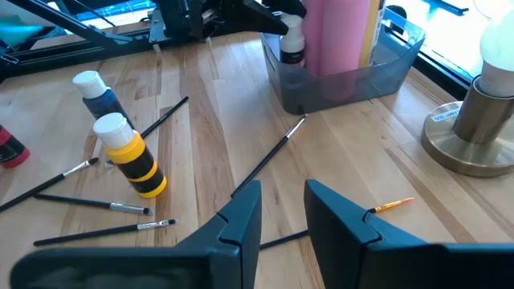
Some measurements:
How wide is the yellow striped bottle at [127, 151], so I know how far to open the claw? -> 3.2 centimeters
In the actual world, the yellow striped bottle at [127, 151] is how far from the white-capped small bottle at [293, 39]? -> 23.6 centimeters
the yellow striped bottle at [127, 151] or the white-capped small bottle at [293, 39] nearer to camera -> the yellow striped bottle
